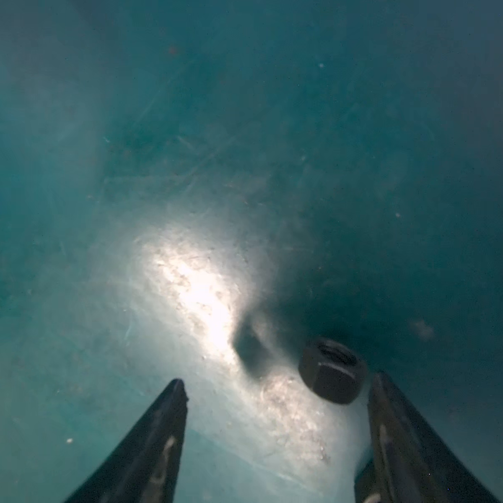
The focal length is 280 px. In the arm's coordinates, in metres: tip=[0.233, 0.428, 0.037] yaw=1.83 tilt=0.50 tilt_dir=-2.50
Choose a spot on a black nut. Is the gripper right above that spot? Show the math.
Black nut: pixel (331, 367)
Where the gripper would land: (276, 373)
Error right in the picture ≈ 0.022 m
Error up in the picture ≈ 0.012 m
Picture right, in the arm's axes = (cos(yaw), sin(yaw)) = (cos(1.83), sin(1.83)) = (-0.256, 0.967)
Picture up, in the arm's axes = (-sin(yaw), cos(yaw)) = (-0.967, -0.256)
Move = error right × picture right + error up × picture up = 0.022 × (-0.256, 0.967) + 0.012 × (-0.967, -0.256) = (-0.017, 0.018) m
Target = tip + move = (0.233, 0.428) + (-0.017, 0.018) = (0.216, 0.446) m
Length of the move = √((-0.017)² + 0.018²) = 0.025 m
Lined up (within 0.02 m)? 0.025 ≥ 0.02, so no
